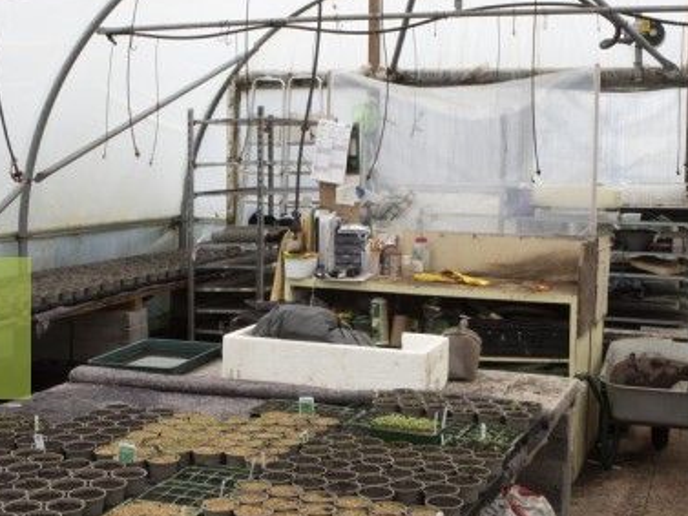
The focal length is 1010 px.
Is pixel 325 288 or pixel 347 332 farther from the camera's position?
pixel 325 288

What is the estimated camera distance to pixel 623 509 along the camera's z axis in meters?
5.17

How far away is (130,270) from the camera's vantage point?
8.08 m

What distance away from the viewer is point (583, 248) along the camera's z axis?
5202 mm

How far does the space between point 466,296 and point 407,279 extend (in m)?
0.42

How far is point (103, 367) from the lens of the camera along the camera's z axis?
13.3 feet

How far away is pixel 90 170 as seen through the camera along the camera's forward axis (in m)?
8.60

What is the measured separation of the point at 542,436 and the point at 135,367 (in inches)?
64.7

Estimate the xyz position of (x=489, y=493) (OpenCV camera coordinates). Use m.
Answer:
(0.39, 0.63, 2.74)

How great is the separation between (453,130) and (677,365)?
1.89 meters

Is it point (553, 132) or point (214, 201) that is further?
point (214, 201)

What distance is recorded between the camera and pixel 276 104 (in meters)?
10.6

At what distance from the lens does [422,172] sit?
20.3ft

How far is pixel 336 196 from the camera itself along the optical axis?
19.6 ft

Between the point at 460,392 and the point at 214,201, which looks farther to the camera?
the point at 214,201

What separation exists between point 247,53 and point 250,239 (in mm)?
1757

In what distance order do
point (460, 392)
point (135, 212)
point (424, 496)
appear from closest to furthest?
point (424, 496), point (460, 392), point (135, 212)

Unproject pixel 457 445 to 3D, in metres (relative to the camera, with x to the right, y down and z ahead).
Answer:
(0.34, 0.57, 3.07)

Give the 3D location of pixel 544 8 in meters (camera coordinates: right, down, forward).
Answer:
(1.38, -1.72, 6.89)

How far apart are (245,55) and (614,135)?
133 inches

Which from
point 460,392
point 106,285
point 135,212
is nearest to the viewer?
point 460,392

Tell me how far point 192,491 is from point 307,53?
314 inches

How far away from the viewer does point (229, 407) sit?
357cm
